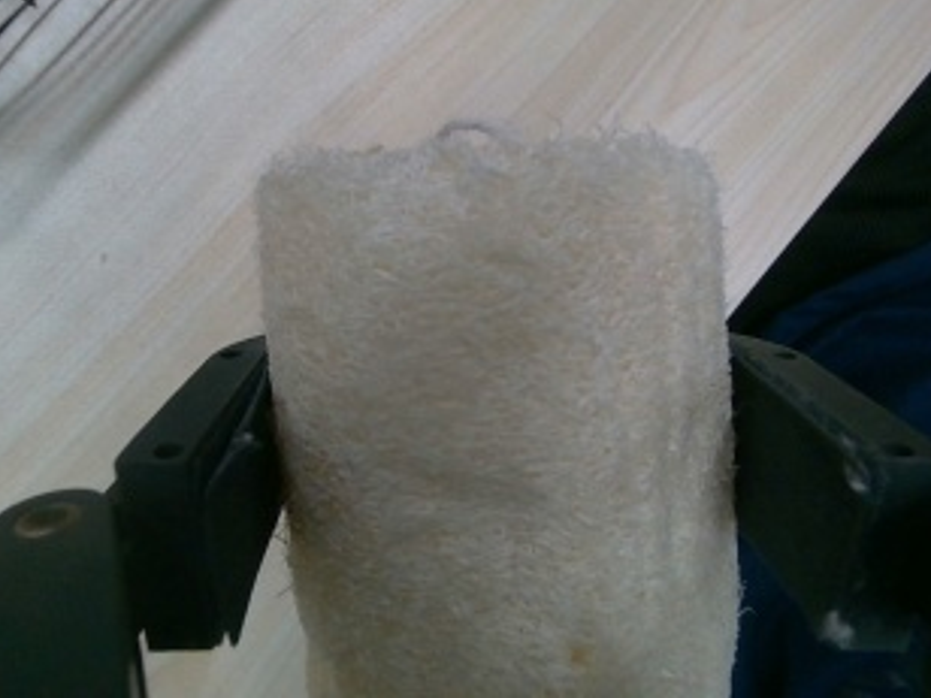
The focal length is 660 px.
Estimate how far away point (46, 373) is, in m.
0.165
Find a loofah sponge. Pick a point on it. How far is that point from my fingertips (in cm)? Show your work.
Where the fingertips would meet: pixel (494, 379), depth ~ 11.4 cm
Loofah sponge: pixel (494, 267), depth ~ 7.0 cm
Ahead = object depth - fingertip depth = 7.0 - 11.4 = -4.4 cm
Right of the fingertips ~ -0.4 cm
Down from the fingertips ~ -1.5 cm
Straight-line distance = sqrt(ahead**2 + right**2 + down**2) = sqrt((-4.4)**2 + (-0.4)**2 + (-1.5)**2) = 4.7 cm
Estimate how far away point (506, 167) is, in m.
0.068
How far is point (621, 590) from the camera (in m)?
0.075
